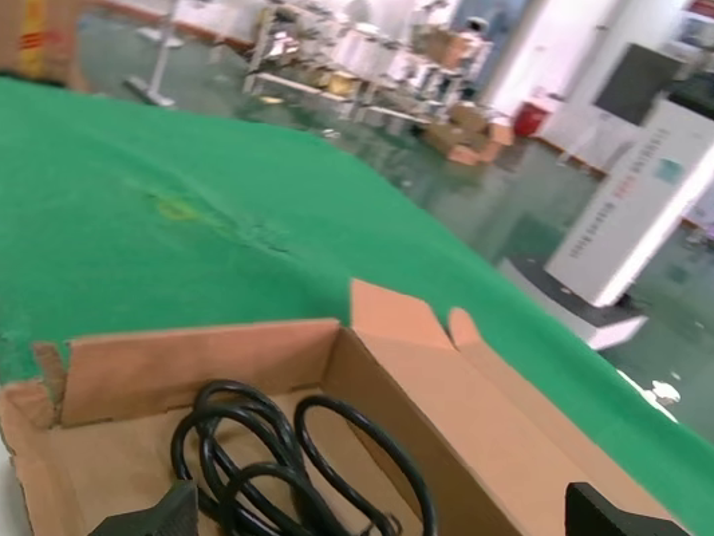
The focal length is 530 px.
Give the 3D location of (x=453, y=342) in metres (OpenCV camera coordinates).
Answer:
(0.092, 0.072, 0.507)

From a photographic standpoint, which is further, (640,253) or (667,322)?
(667,322)

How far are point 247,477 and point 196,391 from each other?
0.260ft

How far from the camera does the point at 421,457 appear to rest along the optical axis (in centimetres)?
31.4

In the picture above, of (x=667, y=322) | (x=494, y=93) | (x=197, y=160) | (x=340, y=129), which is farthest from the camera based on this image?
(x=494, y=93)

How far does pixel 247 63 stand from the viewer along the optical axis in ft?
15.741

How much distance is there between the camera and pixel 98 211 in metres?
0.452

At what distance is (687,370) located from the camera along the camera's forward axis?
281.8 cm

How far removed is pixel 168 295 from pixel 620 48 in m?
6.931

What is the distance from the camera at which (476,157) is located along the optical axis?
5.112m

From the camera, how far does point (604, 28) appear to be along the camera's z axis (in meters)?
6.170

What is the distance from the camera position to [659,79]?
5604 mm

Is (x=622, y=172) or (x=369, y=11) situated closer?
(x=622, y=172)

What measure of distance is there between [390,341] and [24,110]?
0.476m

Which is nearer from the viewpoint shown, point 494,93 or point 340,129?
point 340,129

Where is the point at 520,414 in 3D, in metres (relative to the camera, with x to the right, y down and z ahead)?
(0.139, 0.125, 0.449)

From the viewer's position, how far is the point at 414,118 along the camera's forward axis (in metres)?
5.177

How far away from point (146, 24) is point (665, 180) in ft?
14.042

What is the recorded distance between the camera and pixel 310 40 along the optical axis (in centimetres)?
451.0

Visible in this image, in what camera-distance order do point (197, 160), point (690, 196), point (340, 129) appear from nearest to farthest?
1. point (197, 160)
2. point (690, 196)
3. point (340, 129)

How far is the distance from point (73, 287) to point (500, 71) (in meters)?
6.314

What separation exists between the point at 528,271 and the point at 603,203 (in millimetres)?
407

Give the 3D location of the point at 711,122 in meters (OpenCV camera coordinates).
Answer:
(1.301, -0.533, 1.952)
